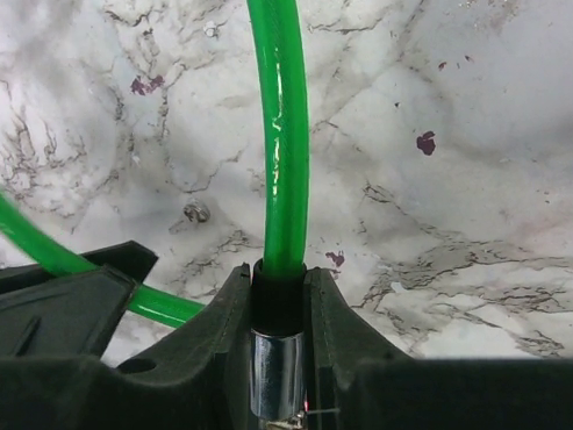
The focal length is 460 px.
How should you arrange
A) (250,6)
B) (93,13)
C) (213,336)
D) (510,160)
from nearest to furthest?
(213,336) → (250,6) → (510,160) → (93,13)

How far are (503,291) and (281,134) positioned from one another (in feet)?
0.42

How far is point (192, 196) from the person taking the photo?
0.26 metres

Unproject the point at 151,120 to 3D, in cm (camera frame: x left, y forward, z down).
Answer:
(7.2, 24.8, -5.1)

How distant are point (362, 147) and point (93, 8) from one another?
153 mm

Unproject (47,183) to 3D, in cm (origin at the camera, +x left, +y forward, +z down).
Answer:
(17.3, 33.6, -2.3)

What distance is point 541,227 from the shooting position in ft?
0.56

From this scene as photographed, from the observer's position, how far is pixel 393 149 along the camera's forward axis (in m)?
0.18

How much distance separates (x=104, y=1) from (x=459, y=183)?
188 millimetres

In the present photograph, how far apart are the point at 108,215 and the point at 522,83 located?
265 mm

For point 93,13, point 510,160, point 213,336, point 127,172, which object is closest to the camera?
point 213,336

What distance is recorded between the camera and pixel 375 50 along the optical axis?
0.555ft

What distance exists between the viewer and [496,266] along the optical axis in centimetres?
18.7

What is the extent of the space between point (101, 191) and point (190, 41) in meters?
0.14

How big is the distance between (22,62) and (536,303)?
1.013 feet

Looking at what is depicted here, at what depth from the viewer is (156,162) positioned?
0.26m

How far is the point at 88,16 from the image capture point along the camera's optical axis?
0.769 ft

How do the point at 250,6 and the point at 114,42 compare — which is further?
the point at 114,42

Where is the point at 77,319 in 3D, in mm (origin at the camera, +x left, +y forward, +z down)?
(78, 172, 39)

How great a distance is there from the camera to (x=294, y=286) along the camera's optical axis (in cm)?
13.6

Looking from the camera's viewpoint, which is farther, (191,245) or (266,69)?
(191,245)

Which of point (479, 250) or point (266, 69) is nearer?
point (266, 69)

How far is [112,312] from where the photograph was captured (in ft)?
0.56
